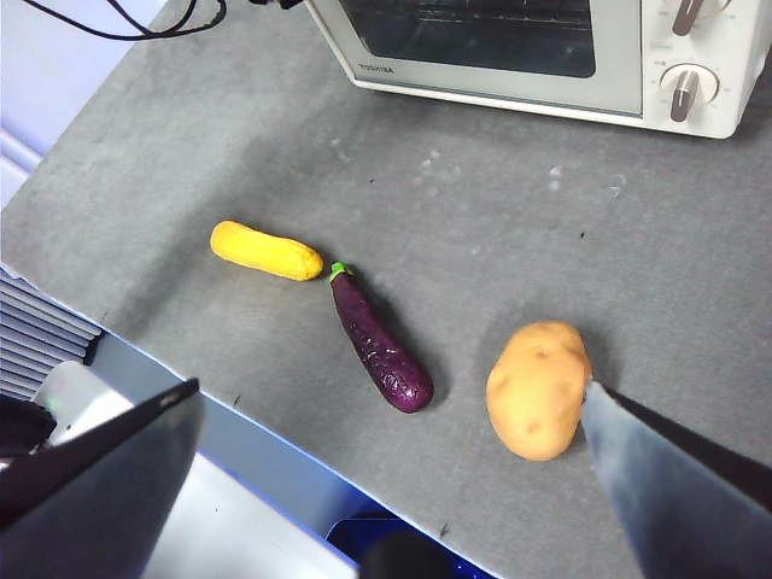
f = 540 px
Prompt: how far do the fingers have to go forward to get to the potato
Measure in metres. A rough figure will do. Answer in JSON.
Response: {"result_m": 0.18}

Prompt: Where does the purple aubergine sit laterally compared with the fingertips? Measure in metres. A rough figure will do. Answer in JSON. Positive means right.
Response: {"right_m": -0.01}

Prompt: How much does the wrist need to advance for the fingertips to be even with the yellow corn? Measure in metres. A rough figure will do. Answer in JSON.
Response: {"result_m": 0.38}

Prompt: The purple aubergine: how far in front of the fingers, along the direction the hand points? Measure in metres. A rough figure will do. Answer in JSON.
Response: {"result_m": 0.26}

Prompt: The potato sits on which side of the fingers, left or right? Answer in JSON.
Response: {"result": "right"}

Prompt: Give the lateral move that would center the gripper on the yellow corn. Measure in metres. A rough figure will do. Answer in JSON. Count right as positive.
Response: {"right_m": -0.12}

